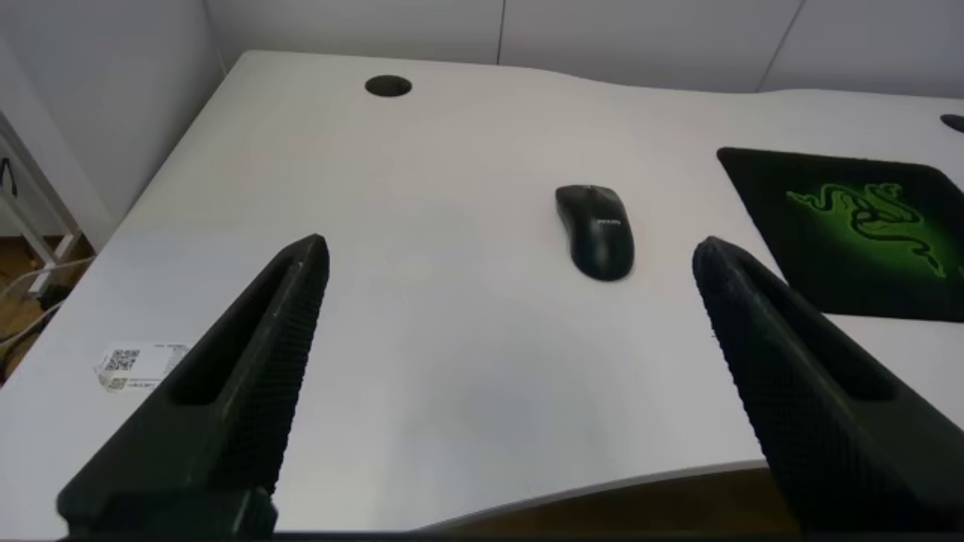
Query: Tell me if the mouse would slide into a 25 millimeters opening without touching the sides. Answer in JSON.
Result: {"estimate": false}
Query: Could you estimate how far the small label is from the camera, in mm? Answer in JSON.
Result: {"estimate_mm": 322}
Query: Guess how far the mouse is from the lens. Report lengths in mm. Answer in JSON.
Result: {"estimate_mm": 411}
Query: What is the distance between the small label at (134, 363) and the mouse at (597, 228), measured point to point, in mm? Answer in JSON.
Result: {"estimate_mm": 356}
